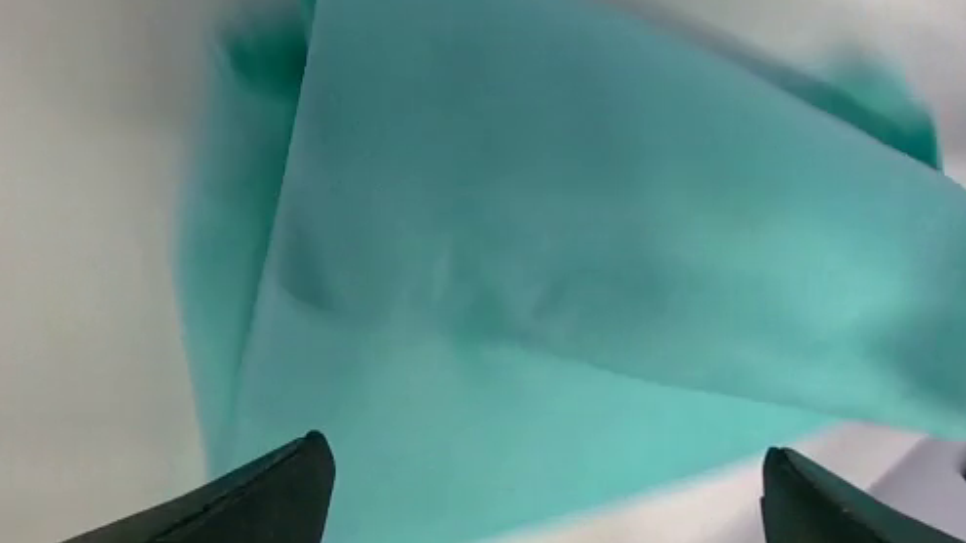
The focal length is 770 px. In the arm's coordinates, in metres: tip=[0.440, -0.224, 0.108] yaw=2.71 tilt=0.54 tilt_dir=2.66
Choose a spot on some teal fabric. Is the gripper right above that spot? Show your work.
Teal fabric: pixel (563, 256)
Where the gripper would land: (444, 304)
Offset right in the picture ≈ 0.026 m
Offset up in the picture ≈ 0.011 m
Picture right, in the arm's axes = (cos(yaw), sin(yaw)) = (cos(2.71), sin(2.71)) = (-0.908, 0.418)
Picture up, in the arm's axes = (-sin(yaw), cos(yaw)) = (-0.418, -0.908)
Move = offset right * picture right + offset up * picture up = 0.026 * (-0.908, 0.418) + 0.011 * (-0.418, -0.908) = (-0.028, 0.001) m
Target = tip + move = (0.440, -0.224) + (-0.028, 0.001) = (0.412, -0.223) m
Distance to move = sqrt((-0.028)^2 + 0.001^2) = 0.028 m
Lined up (within 0.02 m)? 0.028 >= 0.02, so no
